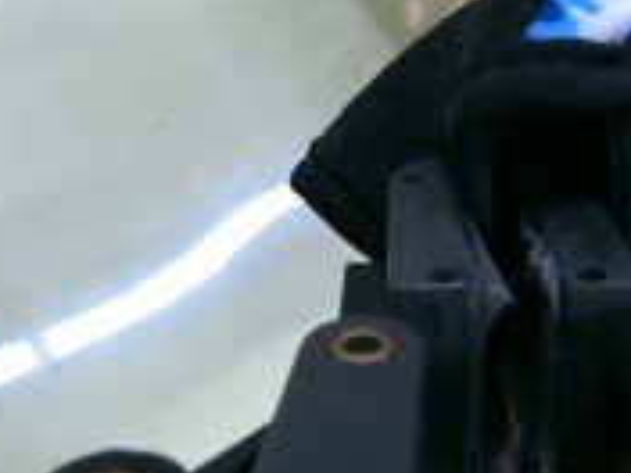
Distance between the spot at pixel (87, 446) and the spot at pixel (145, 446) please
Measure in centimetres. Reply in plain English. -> Estimated: 1.3 cm.
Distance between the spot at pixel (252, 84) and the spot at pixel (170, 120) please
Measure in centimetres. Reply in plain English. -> Estimated: 3.1 cm.
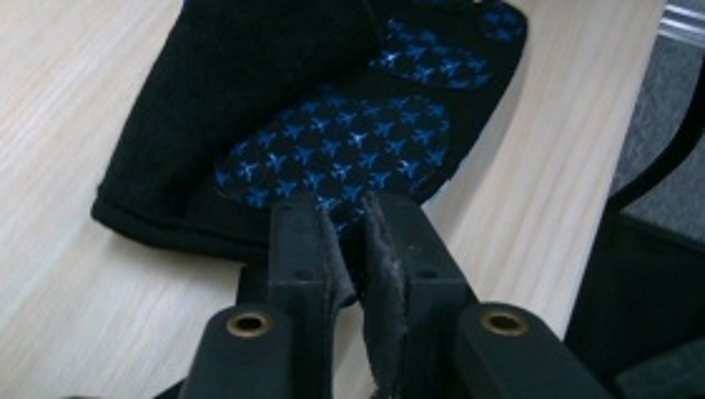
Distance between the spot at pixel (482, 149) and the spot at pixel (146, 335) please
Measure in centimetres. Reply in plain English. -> Estimated: 9.4 cm.
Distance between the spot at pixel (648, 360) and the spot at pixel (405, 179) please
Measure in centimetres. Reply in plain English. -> Estimated: 16.2 cm.
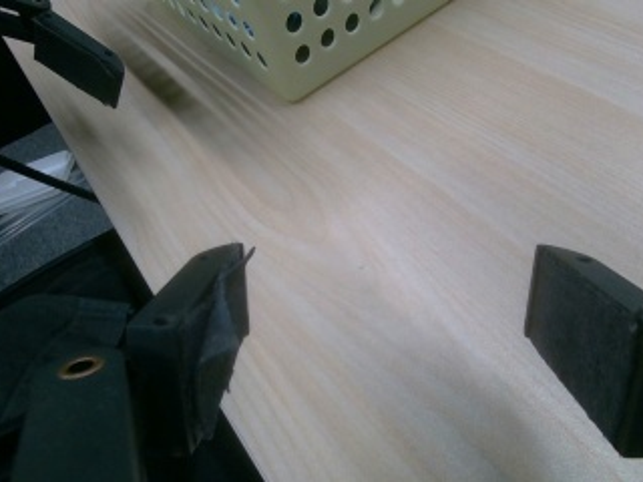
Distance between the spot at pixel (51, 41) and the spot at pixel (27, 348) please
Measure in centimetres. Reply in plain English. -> Estimated: 19.0 cm.
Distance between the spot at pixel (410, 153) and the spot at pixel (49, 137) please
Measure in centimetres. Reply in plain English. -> Estimated: 131.9 cm.
